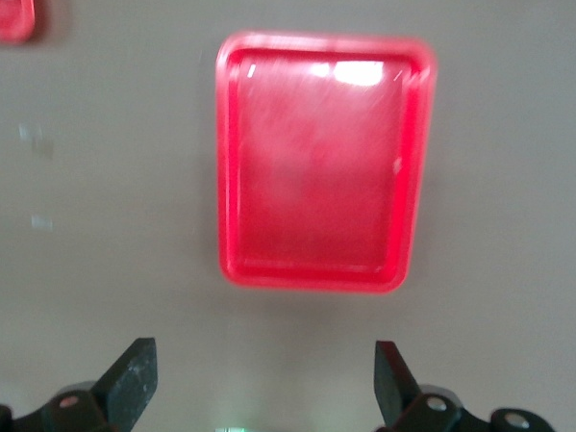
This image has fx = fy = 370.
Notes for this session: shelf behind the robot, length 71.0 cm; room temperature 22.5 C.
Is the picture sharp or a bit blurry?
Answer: A bit blurry
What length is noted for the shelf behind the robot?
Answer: 71.0 cm
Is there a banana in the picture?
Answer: No, there is no banana in view.
Check: the tray at column 325, row 164 nearer than 40 inches to camera?
Answer: Yep.
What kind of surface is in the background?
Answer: It is a plain, smooth grey surface.
What's the range from the camera to the spot at pixel column 433, row 289? (Unit: inches)
Answer: 21.9 inches.
